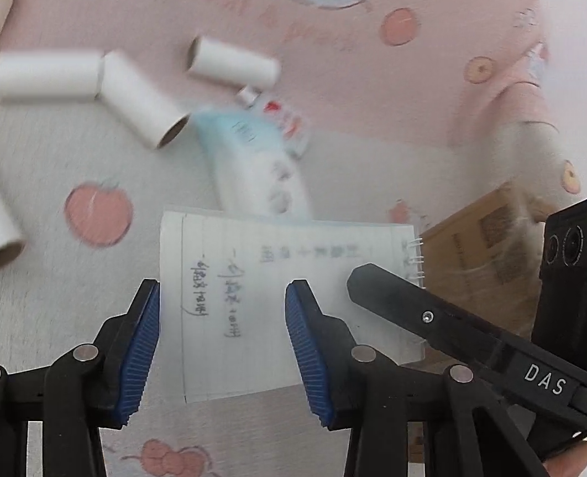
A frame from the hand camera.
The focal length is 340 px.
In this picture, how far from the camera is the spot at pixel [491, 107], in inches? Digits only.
20.7
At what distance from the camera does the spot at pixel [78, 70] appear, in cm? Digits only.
23.1
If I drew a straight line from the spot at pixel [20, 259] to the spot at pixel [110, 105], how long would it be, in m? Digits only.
0.165
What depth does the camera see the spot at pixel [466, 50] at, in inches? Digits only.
18.7
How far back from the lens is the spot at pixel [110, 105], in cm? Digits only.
26.6
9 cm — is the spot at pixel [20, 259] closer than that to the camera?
no
